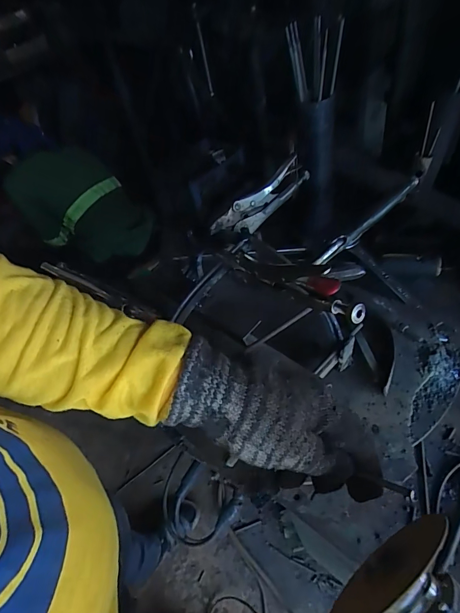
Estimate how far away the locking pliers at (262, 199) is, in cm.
49.1
